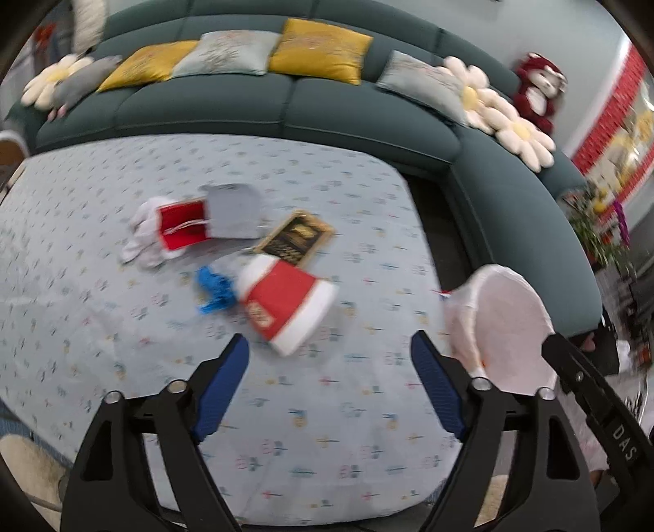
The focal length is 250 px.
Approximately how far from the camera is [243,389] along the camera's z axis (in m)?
0.210

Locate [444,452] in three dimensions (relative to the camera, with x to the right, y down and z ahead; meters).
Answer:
(0.132, 0.212, 0.204)

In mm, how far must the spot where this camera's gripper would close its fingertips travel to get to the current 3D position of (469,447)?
94

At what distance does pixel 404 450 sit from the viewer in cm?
20.3

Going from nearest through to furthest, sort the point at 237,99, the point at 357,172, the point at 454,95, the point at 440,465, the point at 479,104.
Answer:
1. the point at 440,465
2. the point at 357,172
3. the point at 237,99
4. the point at 454,95
5. the point at 479,104

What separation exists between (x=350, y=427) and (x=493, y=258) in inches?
25.50

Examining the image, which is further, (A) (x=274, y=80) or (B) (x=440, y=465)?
(A) (x=274, y=80)

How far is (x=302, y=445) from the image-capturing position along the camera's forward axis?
0.628ft

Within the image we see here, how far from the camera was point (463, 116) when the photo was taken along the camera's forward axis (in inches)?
33.66

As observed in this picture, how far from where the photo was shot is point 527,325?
0.360 meters

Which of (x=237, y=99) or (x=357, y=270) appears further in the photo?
(x=237, y=99)

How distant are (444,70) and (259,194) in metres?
1.347

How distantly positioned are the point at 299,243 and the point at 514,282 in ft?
1.226

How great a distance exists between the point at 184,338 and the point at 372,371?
199 millimetres

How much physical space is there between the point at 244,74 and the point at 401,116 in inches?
24.92

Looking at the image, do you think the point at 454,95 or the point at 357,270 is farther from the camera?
the point at 454,95

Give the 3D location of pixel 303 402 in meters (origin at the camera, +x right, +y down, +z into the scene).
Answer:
(-0.023, 0.131, 0.216)

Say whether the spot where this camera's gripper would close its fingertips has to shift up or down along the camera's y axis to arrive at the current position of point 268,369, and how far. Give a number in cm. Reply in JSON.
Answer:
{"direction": "down", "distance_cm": 6.6}

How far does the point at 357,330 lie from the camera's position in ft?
0.887

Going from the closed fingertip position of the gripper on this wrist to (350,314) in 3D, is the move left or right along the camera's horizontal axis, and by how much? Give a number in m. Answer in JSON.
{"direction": "right", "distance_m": 0.025}

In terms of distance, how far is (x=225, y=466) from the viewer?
0.162 meters

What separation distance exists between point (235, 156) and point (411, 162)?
73.7 centimetres

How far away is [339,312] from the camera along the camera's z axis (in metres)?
0.278

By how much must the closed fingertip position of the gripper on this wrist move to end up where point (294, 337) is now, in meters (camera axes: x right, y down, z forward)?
(-0.030, 0.030, 0.090)

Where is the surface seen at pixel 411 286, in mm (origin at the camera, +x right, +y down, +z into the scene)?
(111, 27, 320)

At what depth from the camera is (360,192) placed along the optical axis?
1.324 feet

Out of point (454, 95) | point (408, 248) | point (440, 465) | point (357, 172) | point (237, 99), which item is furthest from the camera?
point (454, 95)
